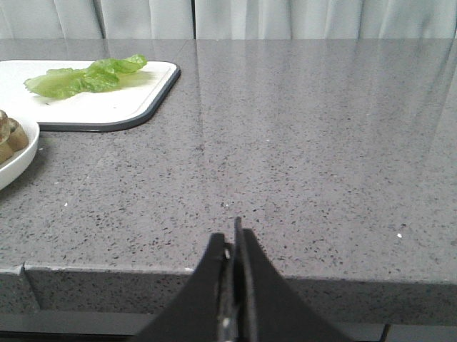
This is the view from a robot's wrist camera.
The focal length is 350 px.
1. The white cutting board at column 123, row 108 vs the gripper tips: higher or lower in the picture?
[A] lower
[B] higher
[B] higher
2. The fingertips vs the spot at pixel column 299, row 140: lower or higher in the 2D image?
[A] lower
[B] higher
[A] lower
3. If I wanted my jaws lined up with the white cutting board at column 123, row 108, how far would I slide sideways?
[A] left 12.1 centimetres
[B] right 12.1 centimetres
[A] left 12.1 centimetres
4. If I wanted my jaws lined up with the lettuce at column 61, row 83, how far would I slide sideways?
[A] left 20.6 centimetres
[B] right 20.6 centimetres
[A] left 20.6 centimetres
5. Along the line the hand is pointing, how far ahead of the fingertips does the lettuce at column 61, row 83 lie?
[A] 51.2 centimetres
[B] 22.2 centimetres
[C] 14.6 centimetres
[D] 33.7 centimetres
[D] 33.7 centimetres
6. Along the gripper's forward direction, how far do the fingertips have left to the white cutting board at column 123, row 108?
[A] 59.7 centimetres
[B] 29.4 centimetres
[B] 29.4 centimetres
